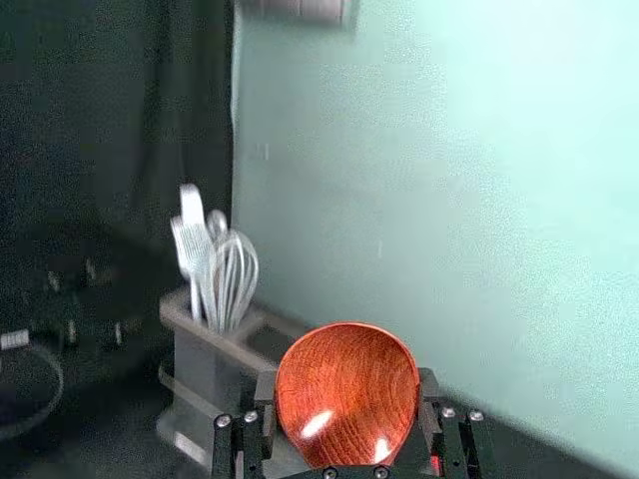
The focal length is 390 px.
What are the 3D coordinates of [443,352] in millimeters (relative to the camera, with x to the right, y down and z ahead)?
(276, 249, 866)

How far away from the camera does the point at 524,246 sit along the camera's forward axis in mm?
724

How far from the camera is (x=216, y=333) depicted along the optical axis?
0.34m

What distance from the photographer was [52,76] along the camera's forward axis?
2.245ft

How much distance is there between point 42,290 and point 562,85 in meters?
0.77

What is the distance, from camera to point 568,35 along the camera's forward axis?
60.3 centimetres

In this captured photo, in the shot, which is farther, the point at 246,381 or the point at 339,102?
the point at 339,102

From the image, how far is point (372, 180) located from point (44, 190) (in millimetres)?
648

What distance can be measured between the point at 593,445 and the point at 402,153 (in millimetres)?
693

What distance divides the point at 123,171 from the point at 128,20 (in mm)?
291

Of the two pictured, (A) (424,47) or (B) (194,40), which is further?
(B) (194,40)

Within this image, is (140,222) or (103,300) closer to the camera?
(103,300)

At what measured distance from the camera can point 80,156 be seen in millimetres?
771

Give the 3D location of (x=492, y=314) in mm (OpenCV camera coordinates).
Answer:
(351, 151, 790)

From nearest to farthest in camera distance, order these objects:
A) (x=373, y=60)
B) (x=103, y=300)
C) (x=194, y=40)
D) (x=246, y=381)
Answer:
(x=246, y=381), (x=103, y=300), (x=373, y=60), (x=194, y=40)

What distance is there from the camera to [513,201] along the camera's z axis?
0.71m

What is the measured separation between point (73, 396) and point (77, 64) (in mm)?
581

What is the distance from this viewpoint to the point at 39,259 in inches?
27.14

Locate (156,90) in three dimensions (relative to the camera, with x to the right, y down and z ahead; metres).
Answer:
(-0.336, -0.311, 0.808)

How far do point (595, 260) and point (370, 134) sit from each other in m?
0.47

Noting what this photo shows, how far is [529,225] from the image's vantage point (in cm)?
70.9

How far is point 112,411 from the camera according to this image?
0.43 m

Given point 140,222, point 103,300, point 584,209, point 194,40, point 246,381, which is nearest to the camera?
point 246,381
